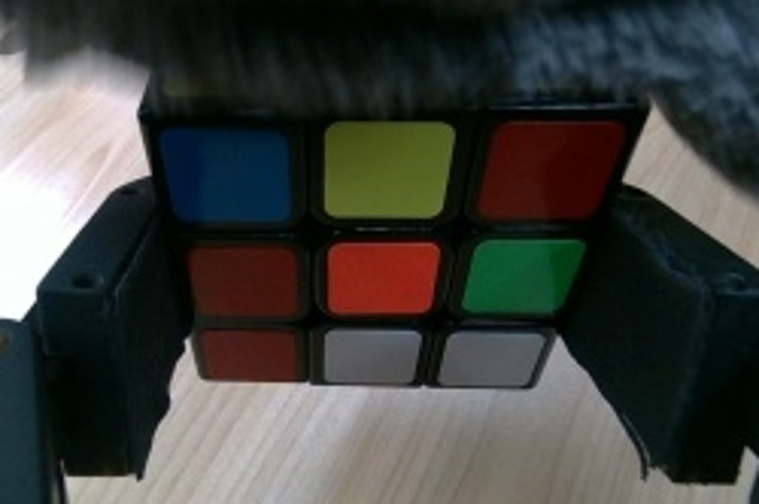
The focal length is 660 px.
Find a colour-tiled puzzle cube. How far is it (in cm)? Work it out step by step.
Location: (377, 256)
Endpoints: (170, 233), (589, 246)
Apparent size = √((589 - 170)² + (246 - 233)²) = 419 px
Real size ≈ 5.8 cm
Distance = focal length × real size / apparent size = 660 × 5.8 / 419 = 9.1 cm
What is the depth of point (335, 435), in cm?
18.2
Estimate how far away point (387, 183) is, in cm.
8.6
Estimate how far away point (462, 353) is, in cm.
10.7
